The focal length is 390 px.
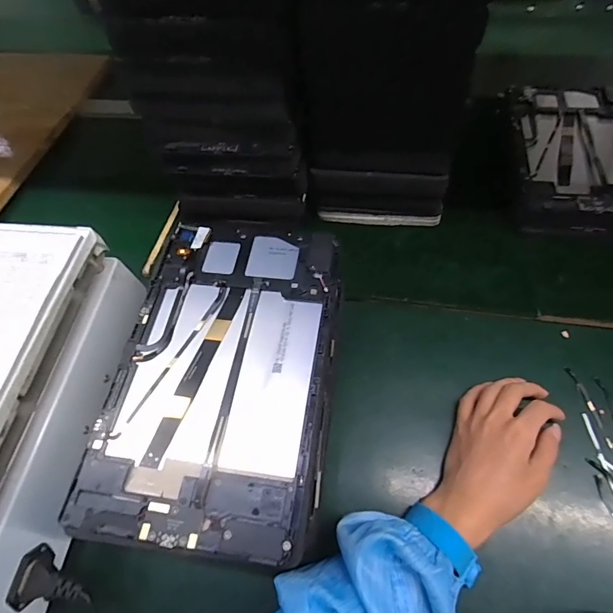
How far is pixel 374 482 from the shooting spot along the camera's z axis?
357 mm

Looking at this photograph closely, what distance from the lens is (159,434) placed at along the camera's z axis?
27.4cm

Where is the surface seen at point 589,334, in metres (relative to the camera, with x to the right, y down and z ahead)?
(0.290, 0.028, 0.386)

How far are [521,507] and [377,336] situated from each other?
193 millimetres

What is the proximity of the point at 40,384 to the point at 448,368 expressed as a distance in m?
0.37

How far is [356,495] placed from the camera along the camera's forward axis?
0.35 m

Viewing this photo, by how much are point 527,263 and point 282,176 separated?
0.935 feet

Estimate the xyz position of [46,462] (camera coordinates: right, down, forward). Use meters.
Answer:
(-0.204, 0.122, 0.318)

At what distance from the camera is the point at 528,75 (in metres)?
0.89

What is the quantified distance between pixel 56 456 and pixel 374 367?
288 mm

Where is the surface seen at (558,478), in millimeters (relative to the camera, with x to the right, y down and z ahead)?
(226, 153, 337)

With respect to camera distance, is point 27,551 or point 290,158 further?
point 290,158

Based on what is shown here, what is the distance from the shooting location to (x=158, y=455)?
26.8cm

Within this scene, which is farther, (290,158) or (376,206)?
(376,206)

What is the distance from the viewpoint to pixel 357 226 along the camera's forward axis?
1.599ft

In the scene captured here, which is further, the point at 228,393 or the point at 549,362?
the point at 549,362

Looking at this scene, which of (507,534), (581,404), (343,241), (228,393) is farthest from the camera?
(343,241)

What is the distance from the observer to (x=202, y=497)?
24.8 cm

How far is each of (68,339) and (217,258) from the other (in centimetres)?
14.3

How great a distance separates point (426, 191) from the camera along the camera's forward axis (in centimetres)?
42.9

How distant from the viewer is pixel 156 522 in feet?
0.80

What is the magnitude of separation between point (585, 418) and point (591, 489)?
0.06 meters

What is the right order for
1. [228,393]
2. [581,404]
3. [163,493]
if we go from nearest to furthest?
[163,493]
[228,393]
[581,404]
